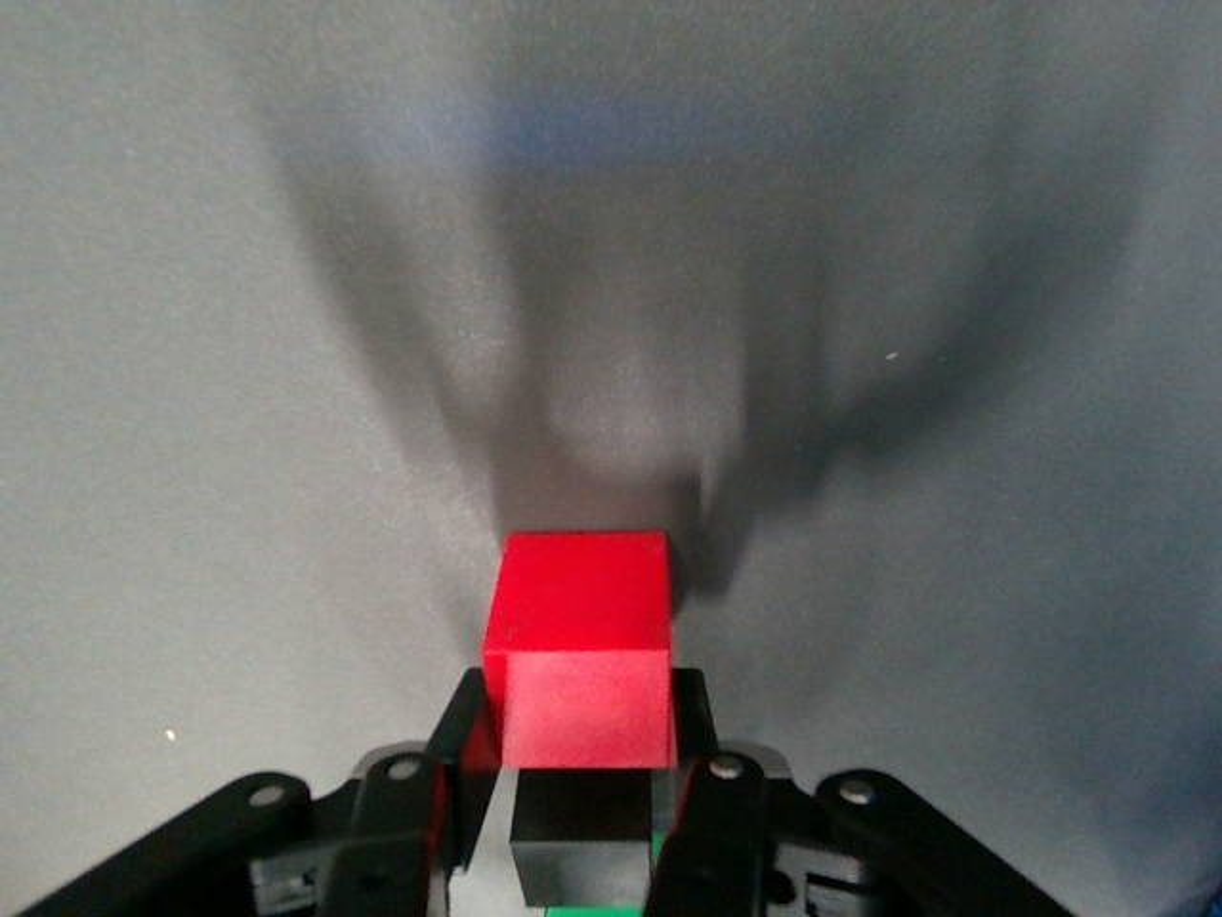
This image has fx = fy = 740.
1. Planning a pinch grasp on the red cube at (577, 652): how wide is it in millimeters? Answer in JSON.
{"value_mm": 36}
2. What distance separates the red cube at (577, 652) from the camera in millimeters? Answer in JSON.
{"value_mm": 140}
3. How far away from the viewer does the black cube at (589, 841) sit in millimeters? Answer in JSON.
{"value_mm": 151}
